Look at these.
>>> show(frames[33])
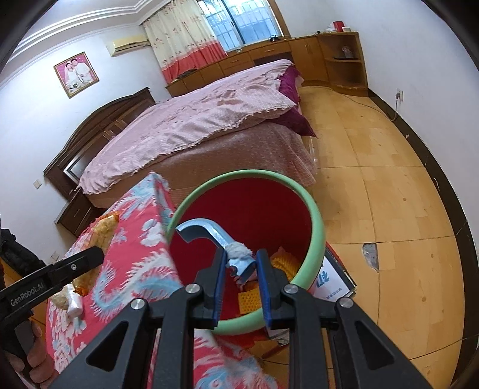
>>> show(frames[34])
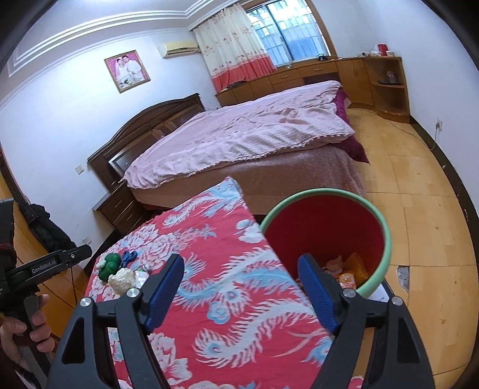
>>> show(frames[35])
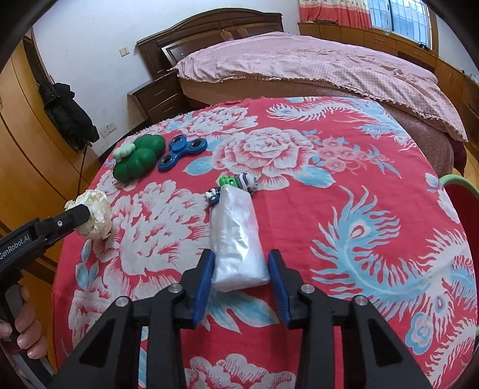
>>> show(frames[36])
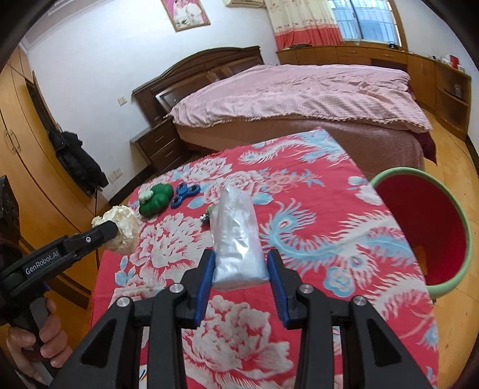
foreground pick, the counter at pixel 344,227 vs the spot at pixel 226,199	spot at pixel 226,199
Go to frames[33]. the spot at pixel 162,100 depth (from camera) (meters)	2.69
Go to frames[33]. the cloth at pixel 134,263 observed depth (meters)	0.23
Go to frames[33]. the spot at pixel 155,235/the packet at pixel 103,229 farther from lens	spot at pixel 155,235
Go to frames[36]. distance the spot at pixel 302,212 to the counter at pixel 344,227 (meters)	0.06
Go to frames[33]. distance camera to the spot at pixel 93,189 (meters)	1.22
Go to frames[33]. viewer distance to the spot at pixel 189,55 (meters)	2.27
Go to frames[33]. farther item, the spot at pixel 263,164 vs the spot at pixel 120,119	spot at pixel 120,119
